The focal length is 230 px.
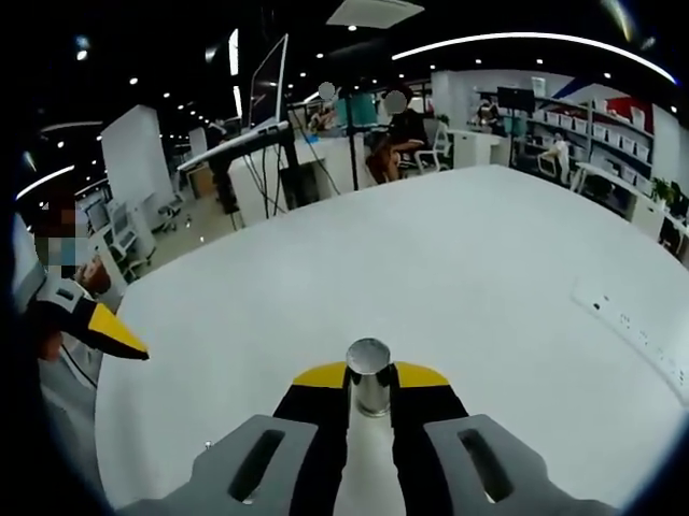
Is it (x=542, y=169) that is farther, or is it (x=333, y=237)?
(x=542, y=169)

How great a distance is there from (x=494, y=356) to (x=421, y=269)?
12.2cm

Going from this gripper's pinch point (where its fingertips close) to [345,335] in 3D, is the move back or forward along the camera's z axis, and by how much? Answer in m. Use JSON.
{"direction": "forward", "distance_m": 0.053}

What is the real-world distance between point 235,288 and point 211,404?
145 millimetres

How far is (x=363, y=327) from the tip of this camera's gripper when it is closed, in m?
0.059

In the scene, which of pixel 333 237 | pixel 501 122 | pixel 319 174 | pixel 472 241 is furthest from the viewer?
pixel 501 122

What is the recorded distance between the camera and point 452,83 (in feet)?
11.555

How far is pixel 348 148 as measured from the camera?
176.3 centimetres

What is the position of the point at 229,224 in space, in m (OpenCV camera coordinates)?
(-1.617, -0.483, 2.512)

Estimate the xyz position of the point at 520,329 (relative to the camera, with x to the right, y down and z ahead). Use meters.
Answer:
(0.140, 0.058, 0.156)

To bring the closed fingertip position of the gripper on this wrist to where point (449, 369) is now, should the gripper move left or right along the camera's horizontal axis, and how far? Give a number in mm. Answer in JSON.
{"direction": "right", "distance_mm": 61}

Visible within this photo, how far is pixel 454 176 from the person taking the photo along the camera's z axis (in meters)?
0.543

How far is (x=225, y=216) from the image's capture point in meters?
2.757

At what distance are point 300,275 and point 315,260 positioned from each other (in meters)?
0.030

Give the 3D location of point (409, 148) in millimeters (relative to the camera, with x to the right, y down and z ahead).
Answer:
(437, -984, 1769)

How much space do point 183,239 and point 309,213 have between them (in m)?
2.968

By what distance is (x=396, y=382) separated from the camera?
88mm

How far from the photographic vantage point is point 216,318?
202mm

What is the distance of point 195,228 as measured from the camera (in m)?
2.599

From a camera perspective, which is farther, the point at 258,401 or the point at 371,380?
the point at 258,401

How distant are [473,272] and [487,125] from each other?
4.373m

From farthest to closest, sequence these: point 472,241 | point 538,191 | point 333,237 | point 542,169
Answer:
point 542,169 > point 538,191 > point 333,237 > point 472,241

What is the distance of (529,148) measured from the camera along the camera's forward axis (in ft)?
10.157

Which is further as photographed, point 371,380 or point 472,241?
point 472,241

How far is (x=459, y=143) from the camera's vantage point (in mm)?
2649

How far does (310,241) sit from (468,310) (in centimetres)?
22.3

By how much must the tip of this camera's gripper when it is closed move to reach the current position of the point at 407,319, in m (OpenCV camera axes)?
(0.037, -0.014, 0.060)
